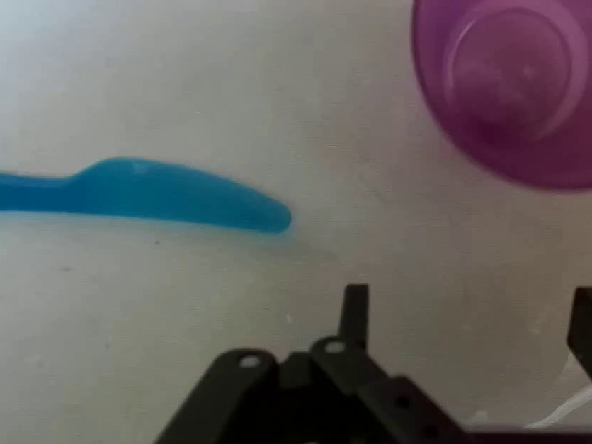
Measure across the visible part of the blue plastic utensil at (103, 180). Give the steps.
Real span ~ 2.0 cm
Edges: (102, 214), (105, 160)
Span in pixels = sqrt((105 - 102)**2 + (214 - 160)**2) = 54 px
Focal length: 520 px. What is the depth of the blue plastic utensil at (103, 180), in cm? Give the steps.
Depth = focal length * real span / span in pixels = 520 * 2.0 / 54 = 19.3 cm
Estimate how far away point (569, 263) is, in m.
0.202
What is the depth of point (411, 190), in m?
0.201
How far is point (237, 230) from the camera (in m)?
0.194
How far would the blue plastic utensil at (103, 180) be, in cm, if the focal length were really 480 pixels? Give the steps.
Depth = focal length * real span / span in pixels = 480 * 2.0 / 54 = 17.8 cm
